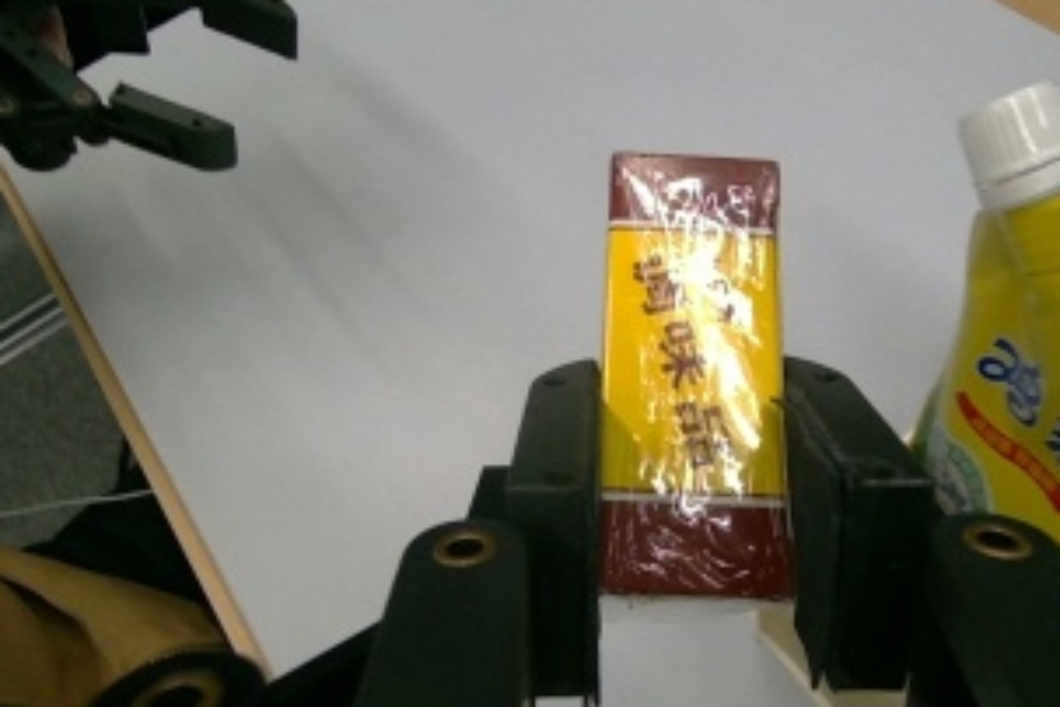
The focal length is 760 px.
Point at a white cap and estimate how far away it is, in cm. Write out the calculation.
Location: (1019, 134)
Opposite edges: (1000, 98), (1042, 195)
Size in the image = sqrt((1042 - 1000)^2 + (195 - 98)^2) = 106 px
Actual size ≈ 2.0 cm
Distance from the camera = focal length * actual size / size in the image = 760 * 2.0 / 106 = 14.3 cm
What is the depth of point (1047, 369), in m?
0.162
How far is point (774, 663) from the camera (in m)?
0.290
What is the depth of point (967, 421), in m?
0.203
